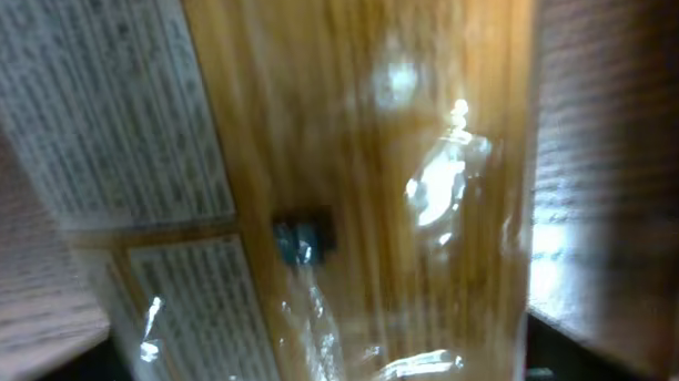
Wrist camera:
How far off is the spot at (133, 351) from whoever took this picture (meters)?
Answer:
Roughly 0.067 m.
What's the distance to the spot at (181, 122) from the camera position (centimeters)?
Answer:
Roughly 5.2 cm.
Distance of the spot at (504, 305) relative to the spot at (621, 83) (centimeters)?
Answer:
About 5.1 cm.
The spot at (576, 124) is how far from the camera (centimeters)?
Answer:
7.7 cm from the camera.
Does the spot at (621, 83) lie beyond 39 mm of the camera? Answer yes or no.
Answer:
Yes.
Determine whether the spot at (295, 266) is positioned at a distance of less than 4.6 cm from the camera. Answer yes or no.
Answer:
No.
